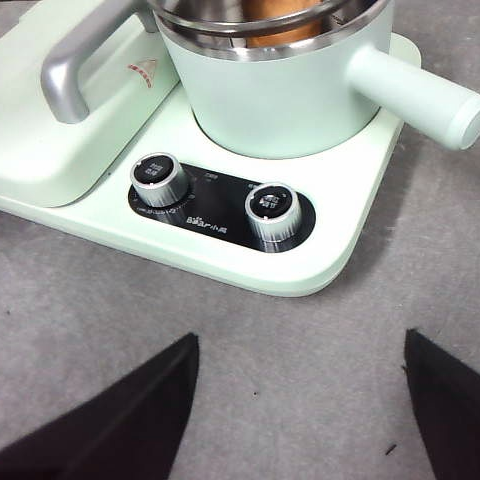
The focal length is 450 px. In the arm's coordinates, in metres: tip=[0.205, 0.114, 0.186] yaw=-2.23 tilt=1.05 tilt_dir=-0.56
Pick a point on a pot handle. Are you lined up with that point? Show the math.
Pot handle: at (436, 105)
Spot straight below the gripper: (349, 475)
Offset right in the image: about 0.067 m
Offset up in the image: about 0.154 m
Image right, in the arm's axes = (cos(yaw), sin(yaw)) = (cos(-2.23), sin(-2.23)) = (-0.612, -0.790)
Image up, in the arm's axes = (-sin(yaw), cos(yaw)) = (0.790, -0.612)
Move = offset right * image right + offset up * image up = 0.067 * (-0.612, -0.790) + 0.154 * (0.790, -0.612) = (0.081, -0.147) m
New position = tip + move = (0.205, 0.114) + (0.081, -0.147) = (0.286, -0.033) m
Length of the move = sqrt(0.081^2 + (-0.147)^2) = 0.168 m
Lined up (within 0.02 m)? 0.168 >= 0.02, so no
